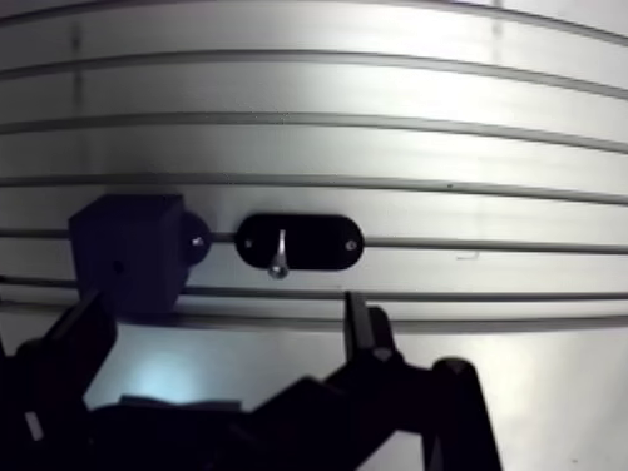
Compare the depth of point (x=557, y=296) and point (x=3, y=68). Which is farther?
Point (x=557, y=296) sits farther back.
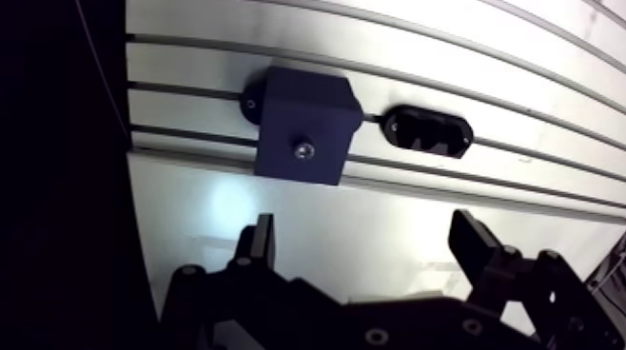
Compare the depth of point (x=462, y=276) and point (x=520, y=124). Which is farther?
Point (x=462, y=276) sits farther back.
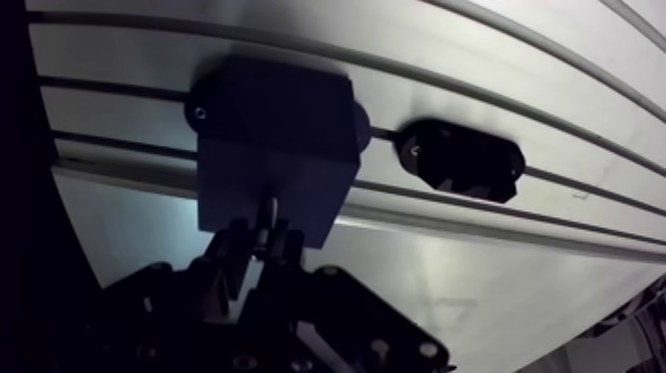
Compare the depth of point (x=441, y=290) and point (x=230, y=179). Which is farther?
Point (x=441, y=290) sits farther back.
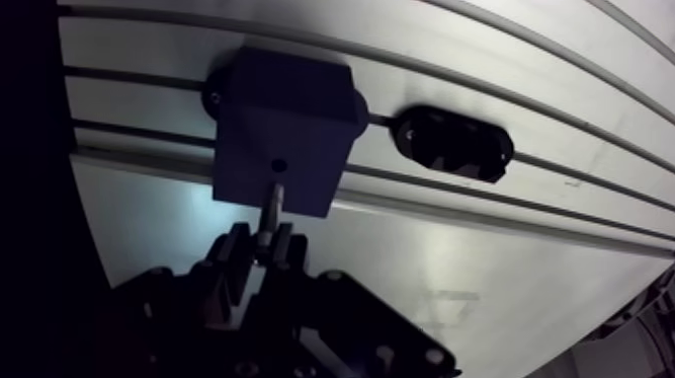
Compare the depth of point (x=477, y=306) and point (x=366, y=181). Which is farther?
Point (x=477, y=306) sits farther back.
